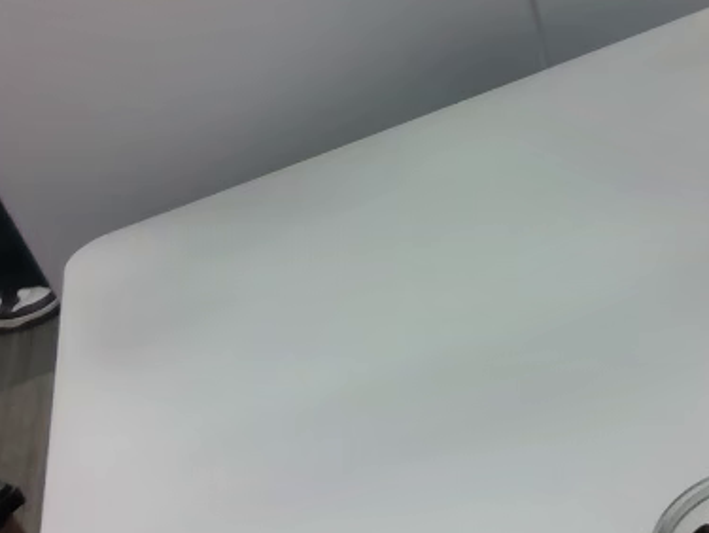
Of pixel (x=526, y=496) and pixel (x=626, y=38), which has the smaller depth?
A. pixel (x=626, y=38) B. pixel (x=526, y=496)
B. pixel (x=526, y=496)
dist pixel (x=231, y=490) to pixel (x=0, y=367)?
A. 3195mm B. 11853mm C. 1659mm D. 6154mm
C. 1659mm
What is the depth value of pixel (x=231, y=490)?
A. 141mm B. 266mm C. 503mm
C. 503mm
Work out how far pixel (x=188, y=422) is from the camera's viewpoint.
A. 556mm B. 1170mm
A. 556mm
